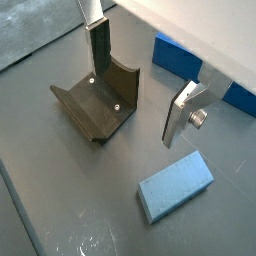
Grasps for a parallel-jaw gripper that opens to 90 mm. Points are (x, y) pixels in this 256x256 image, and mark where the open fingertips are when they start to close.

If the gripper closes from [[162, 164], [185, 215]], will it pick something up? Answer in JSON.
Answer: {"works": true}

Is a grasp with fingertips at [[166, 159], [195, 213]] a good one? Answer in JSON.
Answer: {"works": true}

